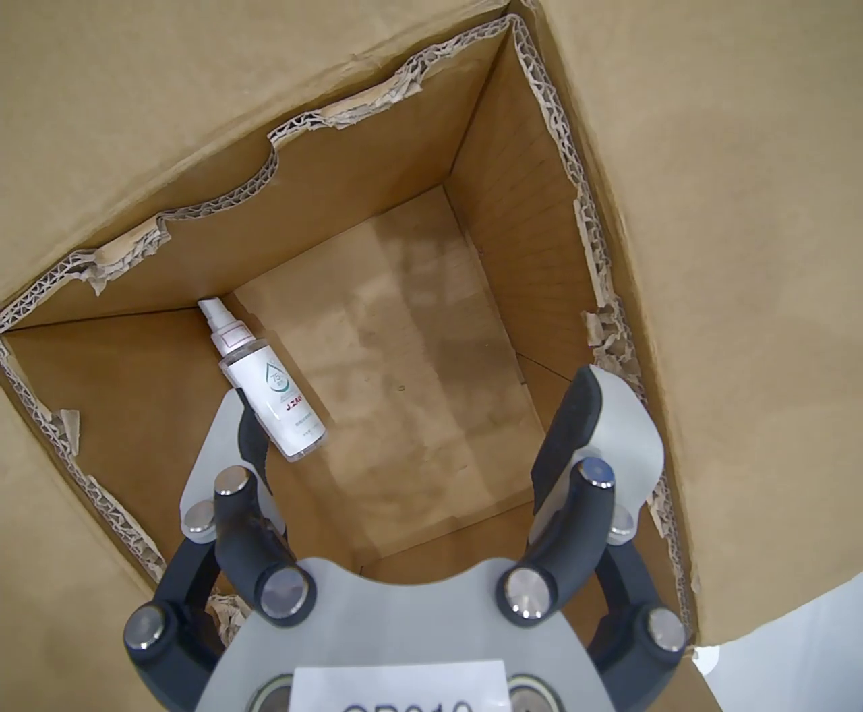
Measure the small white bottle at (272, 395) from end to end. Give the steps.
Real span ≈ 13.3 cm
Edge pixels: (205, 299), (311, 451)
Span in the image = √((311 - 205)² + (451 - 299)²) = 185 px
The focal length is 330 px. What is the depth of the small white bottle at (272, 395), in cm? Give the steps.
Distance = focal length × real span / span in the image = 330 × 13.3 / 185 = 23.7 cm
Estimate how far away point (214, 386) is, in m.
0.223
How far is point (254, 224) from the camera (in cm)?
15.9
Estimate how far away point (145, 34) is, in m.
0.085
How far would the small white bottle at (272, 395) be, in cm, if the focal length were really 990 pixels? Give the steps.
Distance = focal length × real span / span in the image = 990 × 13.3 / 185 = 71.2 cm
